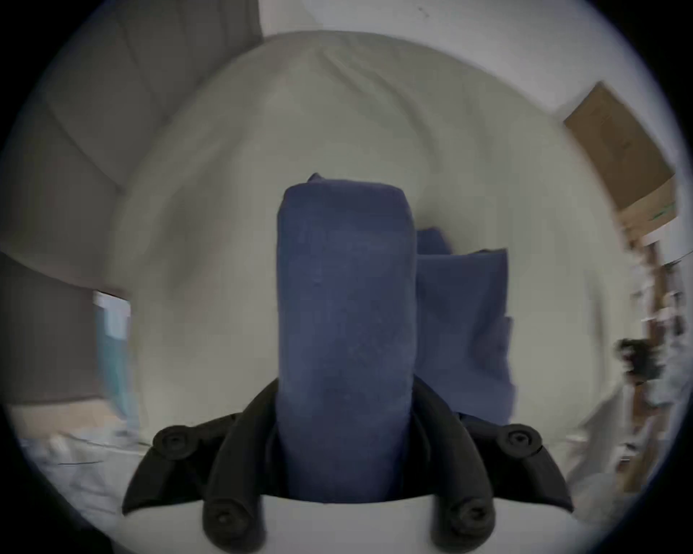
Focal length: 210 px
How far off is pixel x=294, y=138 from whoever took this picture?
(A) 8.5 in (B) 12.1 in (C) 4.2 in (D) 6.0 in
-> A
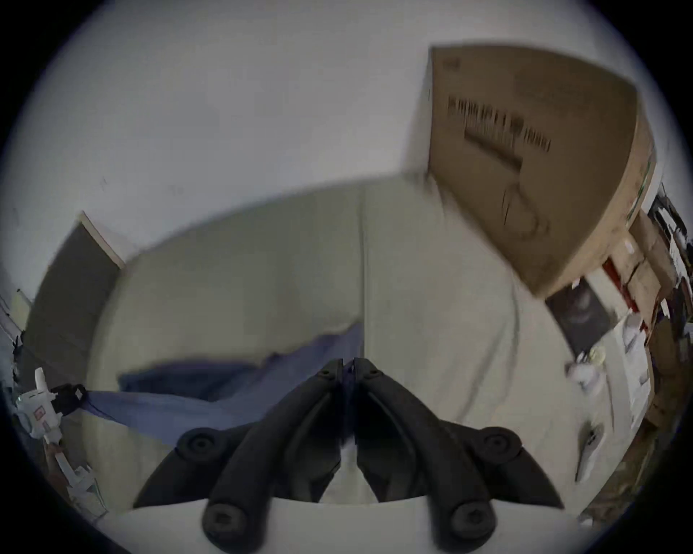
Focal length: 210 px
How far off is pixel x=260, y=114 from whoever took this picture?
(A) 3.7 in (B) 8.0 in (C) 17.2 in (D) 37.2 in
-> C
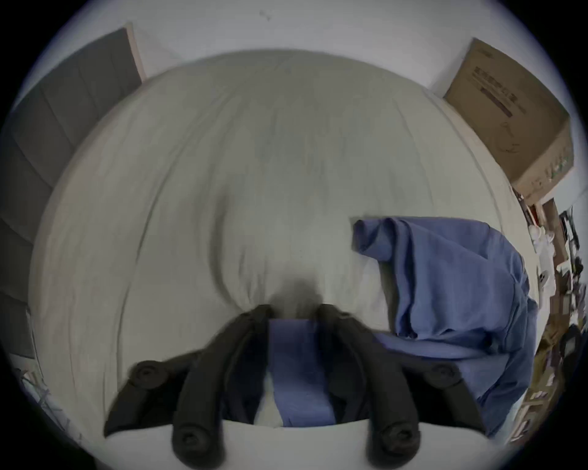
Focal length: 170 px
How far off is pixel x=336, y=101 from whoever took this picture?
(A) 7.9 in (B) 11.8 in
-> A
